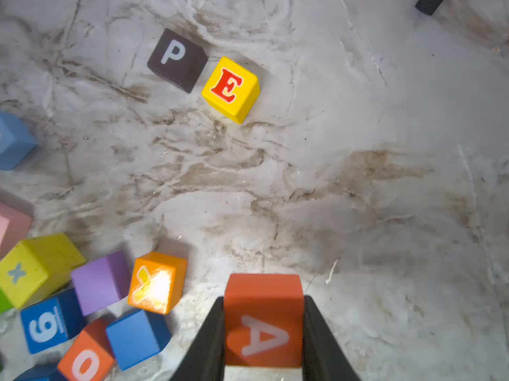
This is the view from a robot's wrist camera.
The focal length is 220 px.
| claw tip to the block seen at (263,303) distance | 1.8 centimeters |
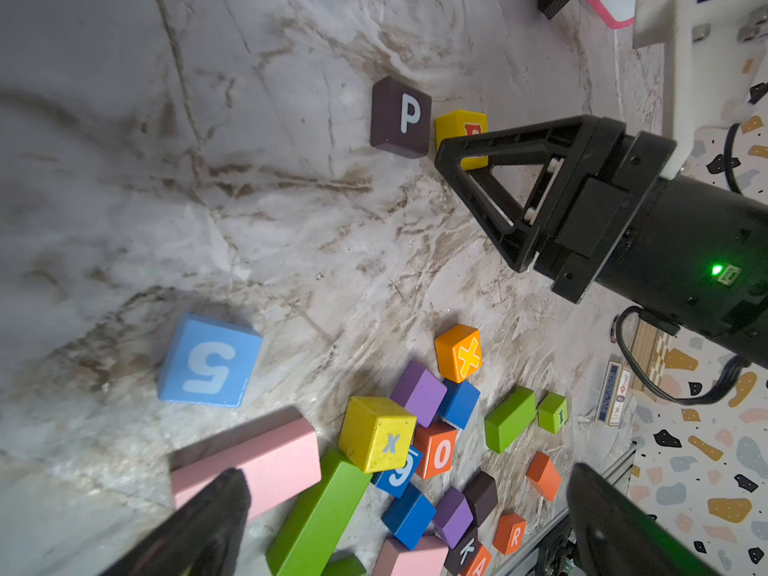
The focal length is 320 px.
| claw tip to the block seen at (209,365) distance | 9.0 centimeters |
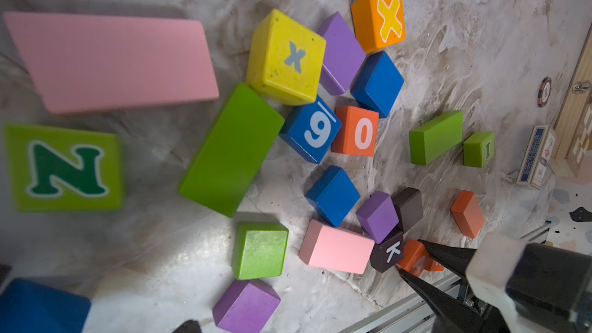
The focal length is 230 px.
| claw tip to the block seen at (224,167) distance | 8.4 centimeters |
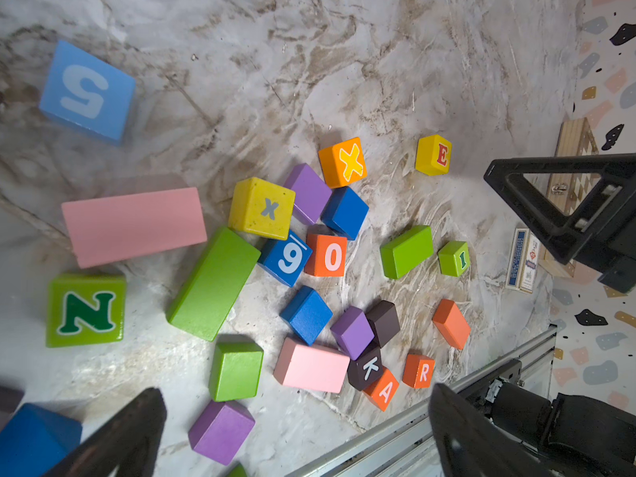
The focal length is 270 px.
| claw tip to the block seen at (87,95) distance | 15.1 centimeters |
